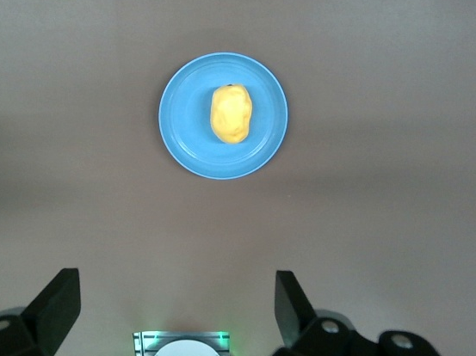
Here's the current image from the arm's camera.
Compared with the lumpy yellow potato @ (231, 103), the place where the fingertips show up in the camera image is lower.
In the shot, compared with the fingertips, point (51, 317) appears lower.
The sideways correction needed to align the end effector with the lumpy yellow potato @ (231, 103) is 55 millimeters right.
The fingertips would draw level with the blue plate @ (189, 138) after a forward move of 377 millimeters.
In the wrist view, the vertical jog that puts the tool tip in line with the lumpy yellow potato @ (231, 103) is 99 millimeters up.
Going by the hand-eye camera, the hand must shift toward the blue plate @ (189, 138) up.
